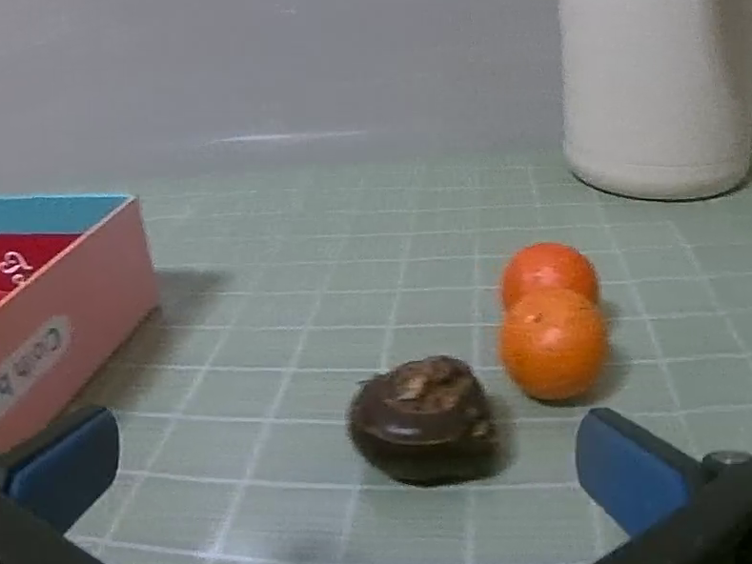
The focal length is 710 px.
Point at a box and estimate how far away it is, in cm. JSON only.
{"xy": [10, 314], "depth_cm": 24.1}
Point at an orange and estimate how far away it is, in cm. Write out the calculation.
Location: (555, 332)
Edge pixels: (553, 288), (553, 399)
Size in pixels = 399 - 288 = 111 px
True size ≈ 4.0 cm
Depth = focal length × true size / size in pixels = 710 × 4.0 / 111 = 25.6 cm
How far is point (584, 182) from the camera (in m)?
0.457
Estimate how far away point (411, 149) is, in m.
0.573
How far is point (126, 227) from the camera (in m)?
0.326
